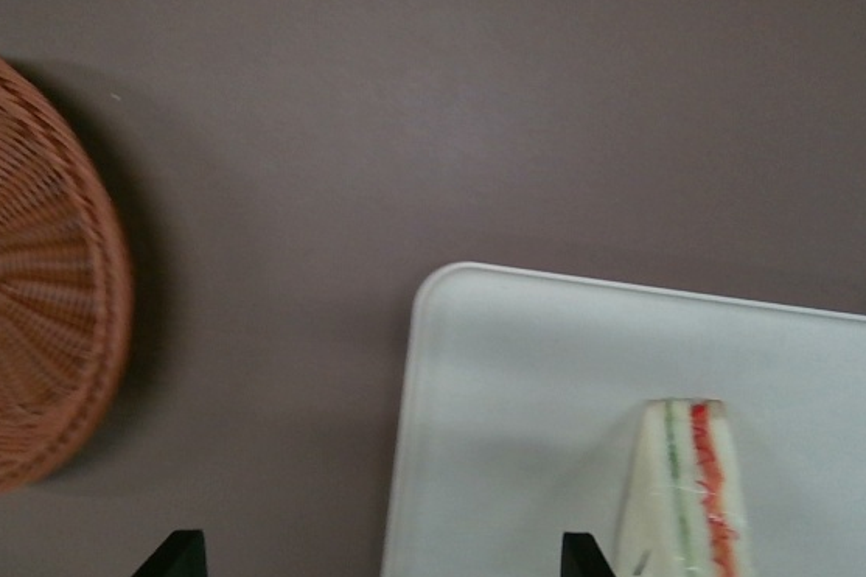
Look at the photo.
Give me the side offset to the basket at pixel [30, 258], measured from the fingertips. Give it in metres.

Left: 0.250 m.

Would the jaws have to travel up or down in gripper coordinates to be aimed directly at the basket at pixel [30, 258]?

Up.

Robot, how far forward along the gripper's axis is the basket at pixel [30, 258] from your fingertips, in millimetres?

About 244 mm.

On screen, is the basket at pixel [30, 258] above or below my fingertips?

Above.

